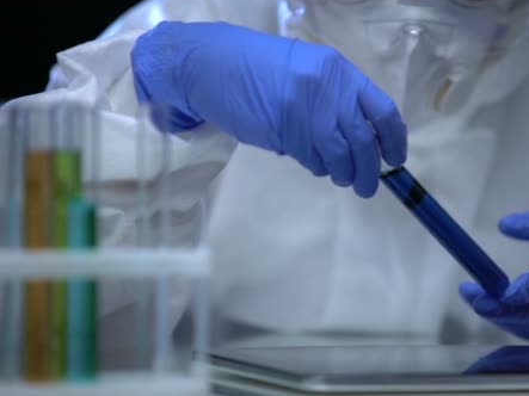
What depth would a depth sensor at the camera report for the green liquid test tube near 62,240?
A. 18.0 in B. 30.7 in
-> B.
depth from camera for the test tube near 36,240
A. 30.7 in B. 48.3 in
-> A.
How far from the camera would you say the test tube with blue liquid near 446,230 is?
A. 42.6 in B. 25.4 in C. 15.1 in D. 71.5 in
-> A.
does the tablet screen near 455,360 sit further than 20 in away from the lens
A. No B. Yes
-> B.
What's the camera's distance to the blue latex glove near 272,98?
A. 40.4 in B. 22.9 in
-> A.
